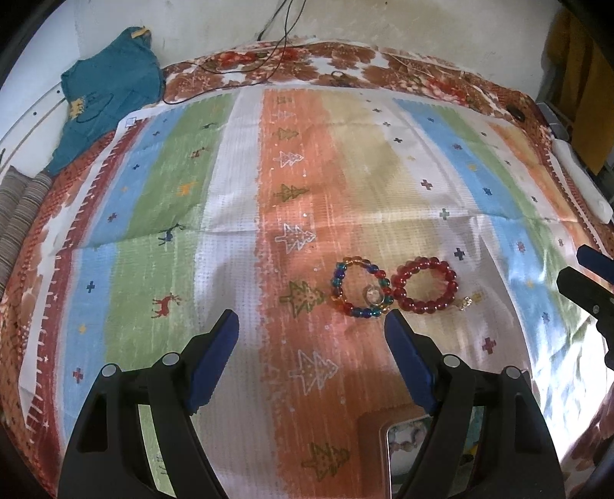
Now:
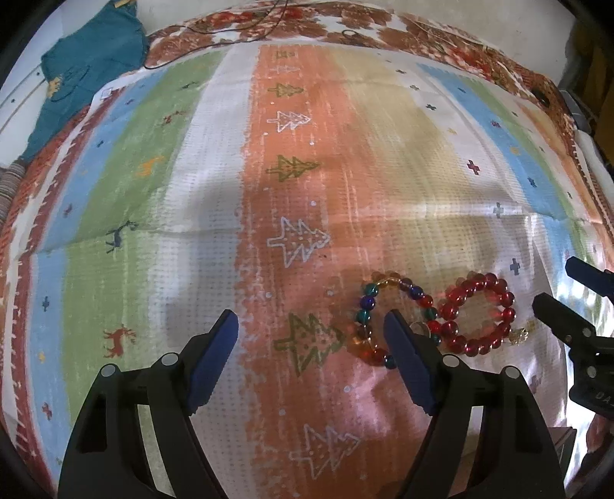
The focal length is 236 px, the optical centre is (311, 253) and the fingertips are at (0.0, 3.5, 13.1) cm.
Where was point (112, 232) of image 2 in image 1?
[164, 231]
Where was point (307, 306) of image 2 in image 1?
[301, 277]
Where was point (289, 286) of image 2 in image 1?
[289, 264]
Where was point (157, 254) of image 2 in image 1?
[201, 245]
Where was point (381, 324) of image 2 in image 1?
[349, 288]
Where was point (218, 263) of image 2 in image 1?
[243, 251]
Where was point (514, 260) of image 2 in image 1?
[458, 249]
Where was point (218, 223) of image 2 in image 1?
[243, 227]
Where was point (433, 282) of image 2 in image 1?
[386, 263]
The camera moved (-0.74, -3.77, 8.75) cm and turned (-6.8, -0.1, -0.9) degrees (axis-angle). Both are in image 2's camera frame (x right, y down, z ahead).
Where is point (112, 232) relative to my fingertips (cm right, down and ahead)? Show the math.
In image 1: (164, 231)
Lens distortion: too large to triangulate
Depth by eye ≈ 14.6 cm
Right of the camera ≈ -16.8 cm
Down from the camera ≈ -1.7 cm
From the fingertips = (right, down, depth) - fingertips = (-16.8, -1.7, 14.6) - (0.0, 3.5, 13.1) = (-16.8, -5.2, 1.5) cm
Between the fingers? no
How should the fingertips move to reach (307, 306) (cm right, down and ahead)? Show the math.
In image 1: (301, 277)
Lens distortion: small
With the camera's turn undone = (301, 277) rotated by (6.8, 0.1, 0.9) degrees = (301, 249)
Shift in y = 249 - 306 = -57 px
Pixels from centre = 249 - 253 = -4 px
Depth = (focal length * move down - pixels from centre * move ahead) / shift = (236 * (-3.77) - (-4) * 8.75) / (-57) = (-889.72 - (-35)) / (-57) = -854.72 / (-57) = 15.0 cm
Right of the camera = (x - centre x) * depth / focal length = (307 - 311) * 15.0 / 236 = -0.3 cm
Down from the camera = (y - centre y) * depth / focal length = (306 - 253) * 15.0 / 236 = 3.4 cm
From the fingertips = (right, down, depth) - fingertips = (-0.3, 3.4, 15.0) - (0.0, 3.5, 13.1) = (-0.3, -0.1, 1.9) cm
Between the fingers? no
